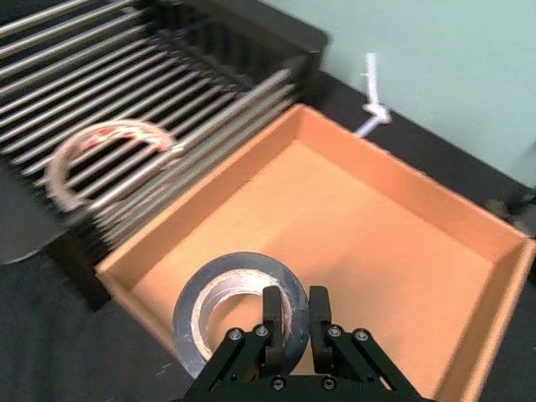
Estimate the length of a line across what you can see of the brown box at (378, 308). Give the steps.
True span ≈ 20.3 cm
Endpoints: (183, 196), (487, 371)
Span in pixels = √((487 − 183)² + (371 − 196)²) = 351 px
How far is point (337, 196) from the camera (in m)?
0.316
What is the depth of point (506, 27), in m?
0.290
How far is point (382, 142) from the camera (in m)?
0.362
